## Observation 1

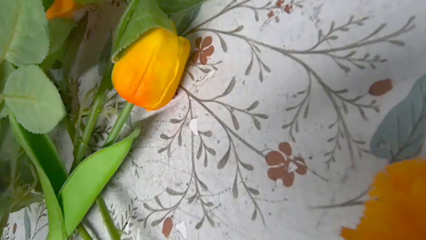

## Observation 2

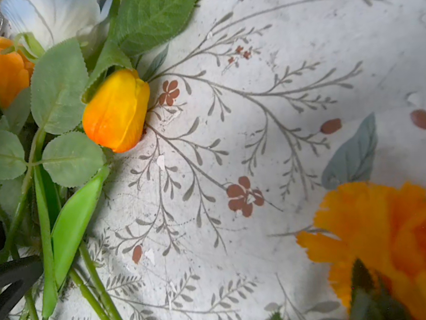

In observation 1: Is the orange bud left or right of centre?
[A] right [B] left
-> B
